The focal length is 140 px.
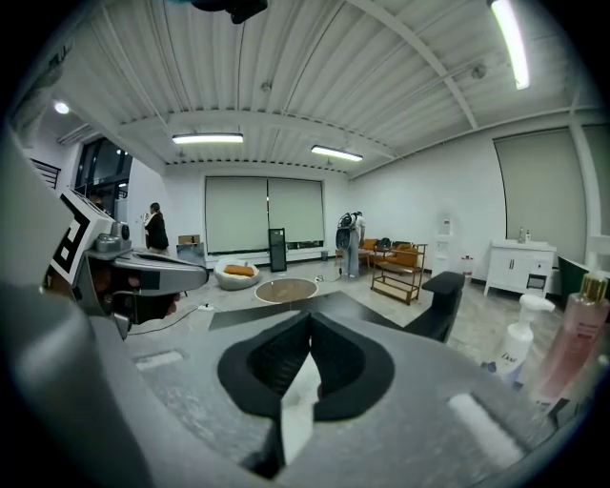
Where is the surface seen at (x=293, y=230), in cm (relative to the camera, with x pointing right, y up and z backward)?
(-47.6, 26.7, -445.3)

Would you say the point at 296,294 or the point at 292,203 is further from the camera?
the point at 292,203

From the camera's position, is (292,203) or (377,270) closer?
(377,270)

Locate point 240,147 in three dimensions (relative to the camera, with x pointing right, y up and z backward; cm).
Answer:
(-152.5, 206.2, -276.3)

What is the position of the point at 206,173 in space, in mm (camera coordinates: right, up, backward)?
(-2782, 1769, -3269)

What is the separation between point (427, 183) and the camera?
2474 mm

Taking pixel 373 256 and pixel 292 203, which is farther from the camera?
pixel 292 203

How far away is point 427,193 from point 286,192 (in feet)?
12.197

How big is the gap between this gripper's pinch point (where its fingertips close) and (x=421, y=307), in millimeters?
2170

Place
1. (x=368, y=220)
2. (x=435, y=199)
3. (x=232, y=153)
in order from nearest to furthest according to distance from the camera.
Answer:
(x=435, y=199)
(x=232, y=153)
(x=368, y=220)

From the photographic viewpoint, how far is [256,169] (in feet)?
12.304

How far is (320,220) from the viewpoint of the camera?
4.774 metres

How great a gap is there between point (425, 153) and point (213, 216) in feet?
17.887

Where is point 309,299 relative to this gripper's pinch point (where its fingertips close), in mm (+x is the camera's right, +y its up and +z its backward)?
(10, -168, -393)

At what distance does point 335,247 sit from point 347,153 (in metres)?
2.949

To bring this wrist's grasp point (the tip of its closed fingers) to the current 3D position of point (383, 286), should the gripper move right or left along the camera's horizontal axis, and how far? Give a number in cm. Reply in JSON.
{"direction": "right", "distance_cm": 120.9}

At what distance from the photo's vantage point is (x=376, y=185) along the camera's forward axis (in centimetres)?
381.2

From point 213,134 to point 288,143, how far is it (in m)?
1.575

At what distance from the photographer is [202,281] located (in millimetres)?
144

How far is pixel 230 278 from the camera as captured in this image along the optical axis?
7.605 feet

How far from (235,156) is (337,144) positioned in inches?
99.78

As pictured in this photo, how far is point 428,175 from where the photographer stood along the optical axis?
2425 millimetres

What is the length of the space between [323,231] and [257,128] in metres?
3.481

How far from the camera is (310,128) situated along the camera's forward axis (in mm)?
2145

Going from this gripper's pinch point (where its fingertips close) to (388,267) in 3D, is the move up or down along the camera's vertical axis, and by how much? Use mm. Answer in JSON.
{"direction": "down", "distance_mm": 378}

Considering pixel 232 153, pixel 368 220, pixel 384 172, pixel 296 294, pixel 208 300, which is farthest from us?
pixel 368 220

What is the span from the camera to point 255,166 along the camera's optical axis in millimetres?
3700
